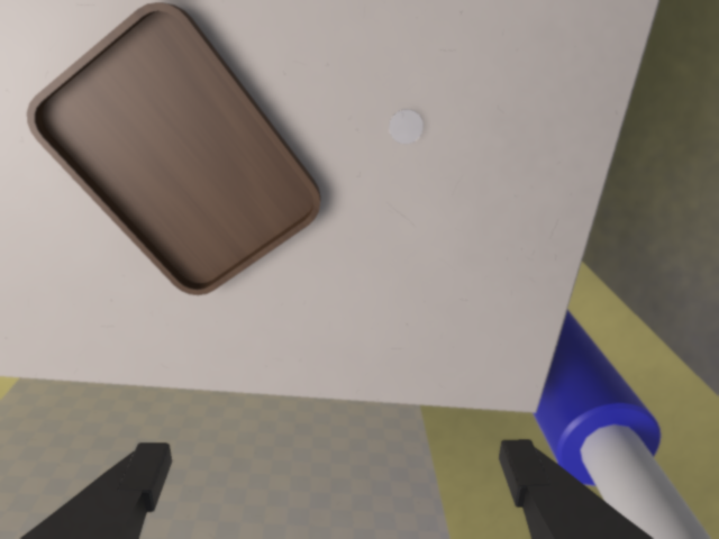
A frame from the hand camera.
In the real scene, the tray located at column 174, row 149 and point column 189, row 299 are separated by 11.4 centimeters, point to point.
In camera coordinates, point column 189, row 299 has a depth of 43.5 centimeters.
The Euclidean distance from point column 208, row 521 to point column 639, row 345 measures 99.4 centimeters.
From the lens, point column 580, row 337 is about 57.2 centimeters away.
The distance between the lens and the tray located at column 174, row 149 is 38.6 centimeters.
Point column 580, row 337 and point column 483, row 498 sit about 101.4 centimeters from each other.
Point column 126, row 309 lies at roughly 43.6 centimeters from the camera.
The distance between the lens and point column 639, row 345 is 127.8 centimeters.
